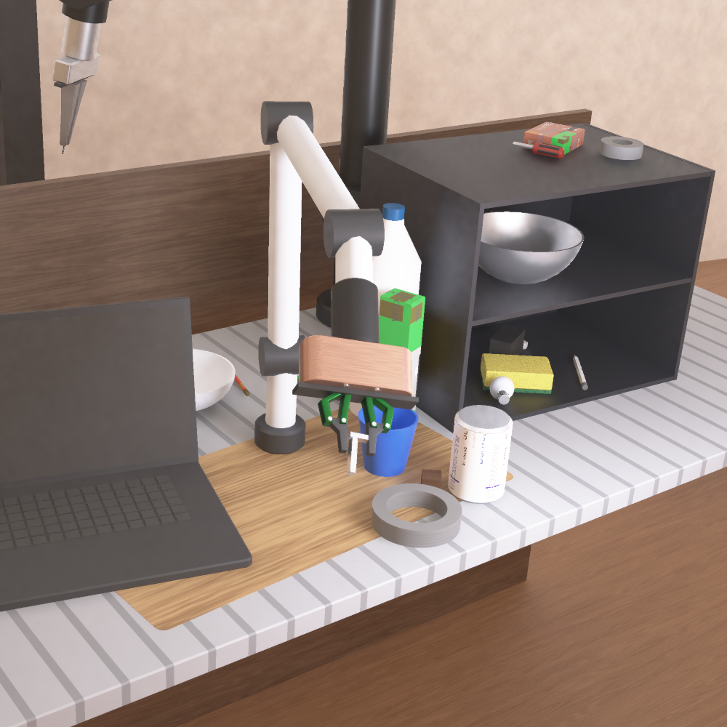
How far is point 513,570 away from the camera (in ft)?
9.734

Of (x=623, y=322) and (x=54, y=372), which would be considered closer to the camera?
(x=54, y=372)

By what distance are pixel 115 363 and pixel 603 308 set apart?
0.899 m

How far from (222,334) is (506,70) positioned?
265.0 centimetres

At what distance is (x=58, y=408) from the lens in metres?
1.557

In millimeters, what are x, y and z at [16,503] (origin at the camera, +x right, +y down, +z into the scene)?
(-424, 171, 1523)

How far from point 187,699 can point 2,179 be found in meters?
1.157

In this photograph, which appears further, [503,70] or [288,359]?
[503,70]

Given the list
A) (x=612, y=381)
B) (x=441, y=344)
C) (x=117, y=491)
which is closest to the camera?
(x=117, y=491)

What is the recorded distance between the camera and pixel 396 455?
5.396 ft

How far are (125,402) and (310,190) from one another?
375 mm

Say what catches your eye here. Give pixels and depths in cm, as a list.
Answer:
- cup (390,443): 163.0 cm
- laptop (103,455): 159.3 cm

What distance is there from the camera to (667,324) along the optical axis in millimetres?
1984

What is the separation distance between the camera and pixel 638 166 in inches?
72.90

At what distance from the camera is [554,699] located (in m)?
2.626

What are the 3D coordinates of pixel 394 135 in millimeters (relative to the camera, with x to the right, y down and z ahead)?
(56, -412, 2257)

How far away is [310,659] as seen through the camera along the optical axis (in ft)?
8.683

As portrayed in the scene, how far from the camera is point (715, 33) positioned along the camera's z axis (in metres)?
4.736
